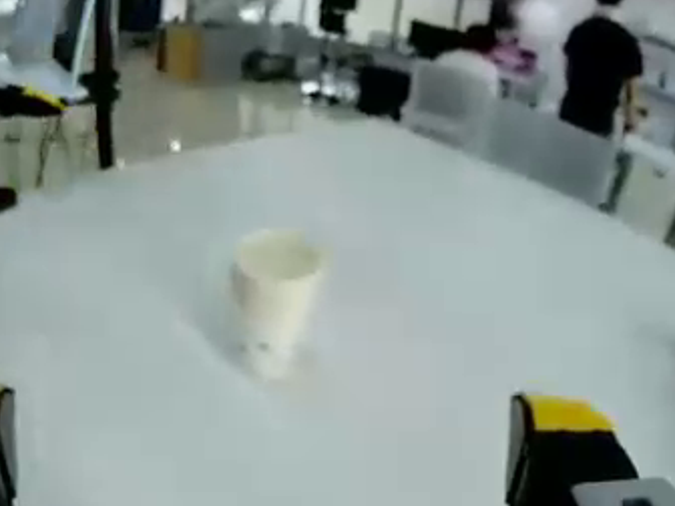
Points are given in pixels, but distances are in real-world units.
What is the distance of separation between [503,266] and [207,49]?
5133mm

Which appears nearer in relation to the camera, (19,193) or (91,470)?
(91,470)

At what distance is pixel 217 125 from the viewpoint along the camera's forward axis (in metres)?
3.530

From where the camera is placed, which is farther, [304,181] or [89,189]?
[304,181]

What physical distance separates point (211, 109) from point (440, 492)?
4.252 meters

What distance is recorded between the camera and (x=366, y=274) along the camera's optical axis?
529 mm

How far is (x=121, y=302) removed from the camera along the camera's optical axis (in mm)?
395

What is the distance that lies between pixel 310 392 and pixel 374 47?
17.006 feet

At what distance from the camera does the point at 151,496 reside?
23.7cm

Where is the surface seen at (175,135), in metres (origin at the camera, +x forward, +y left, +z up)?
(3.179, 1.293, 0.949)

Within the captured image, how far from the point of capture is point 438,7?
4.900 m

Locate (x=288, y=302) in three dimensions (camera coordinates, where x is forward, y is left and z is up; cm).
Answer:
(32.6, 3.7, -3.8)

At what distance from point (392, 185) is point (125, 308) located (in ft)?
1.808

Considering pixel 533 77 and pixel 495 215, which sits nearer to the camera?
pixel 495 215

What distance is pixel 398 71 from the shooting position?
4.164m

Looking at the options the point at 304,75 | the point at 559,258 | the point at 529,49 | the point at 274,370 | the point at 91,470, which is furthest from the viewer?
the point at 304,75

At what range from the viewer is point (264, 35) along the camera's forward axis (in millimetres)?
4986

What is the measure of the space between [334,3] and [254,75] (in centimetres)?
149.4

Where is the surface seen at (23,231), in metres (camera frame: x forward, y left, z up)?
(0.450, 0.408, 0.019)

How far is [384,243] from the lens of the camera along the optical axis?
602 millimetres

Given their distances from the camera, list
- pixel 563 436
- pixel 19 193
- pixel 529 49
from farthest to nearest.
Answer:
pixel 529 49
pixel 19 193
pixel 563 436

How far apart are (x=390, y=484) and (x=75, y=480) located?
22.7cm

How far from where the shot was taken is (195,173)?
2.284 feet
